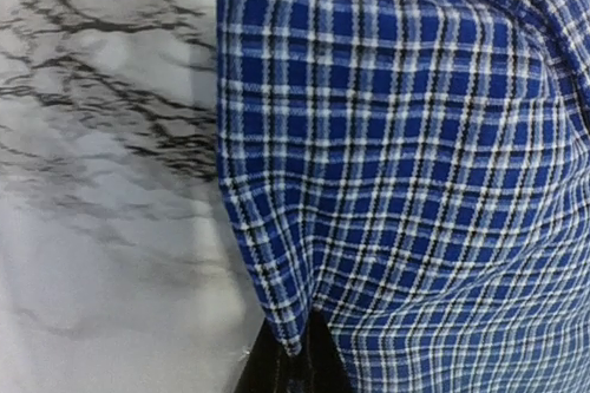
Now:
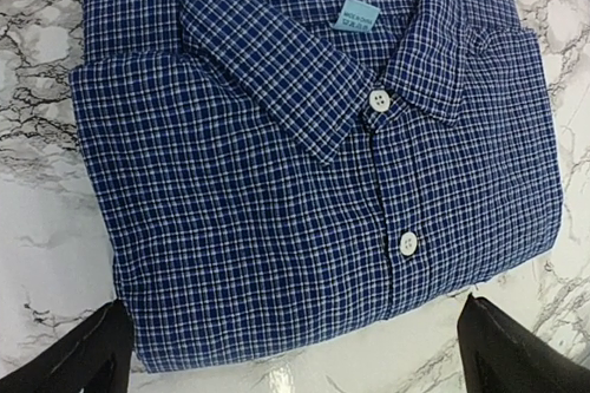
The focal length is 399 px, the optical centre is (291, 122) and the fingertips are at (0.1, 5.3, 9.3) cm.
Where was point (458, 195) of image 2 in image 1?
out of view
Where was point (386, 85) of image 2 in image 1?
out of view
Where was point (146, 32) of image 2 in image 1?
out of view
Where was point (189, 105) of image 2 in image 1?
[523, 155]
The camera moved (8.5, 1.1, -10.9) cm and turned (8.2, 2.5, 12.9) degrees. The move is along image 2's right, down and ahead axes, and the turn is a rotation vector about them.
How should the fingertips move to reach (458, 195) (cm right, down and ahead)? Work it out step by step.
In image 1: out of view, so can't triangulate
Depth by eye ~ 21.2 cm
Right of the camera ~ 9.5 cm
Down from the camera ~ 4.2 cm
From the fingertips = (right, down, depth) - fingertips = (9.5, 4.2, 21.2) - (0.1, 5.3, 9.3) = (9.4, -1.1, 11.9) cm
Between the fingers? no
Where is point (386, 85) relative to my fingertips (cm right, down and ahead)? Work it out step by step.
In image 1: out of view, so can't triangulate
Depth by eye ~ 20.2 cm
Right of the camera = (x - centre x) * depth / focal length = (386 - 291) * 20.2 / 399 = 4.8 cm
Down from the camera = (y - centre y) * depth / focal length = (85 - 122) * 20.2 / 399 = -1.9 cm
From the fingertips = (right, down, depth) - fingertips = (4.8, -1.9, 20.2) - (0.1, 5.3, 9.3) = (4.7, -7.2, 10.9) cm
Between the fingers? no
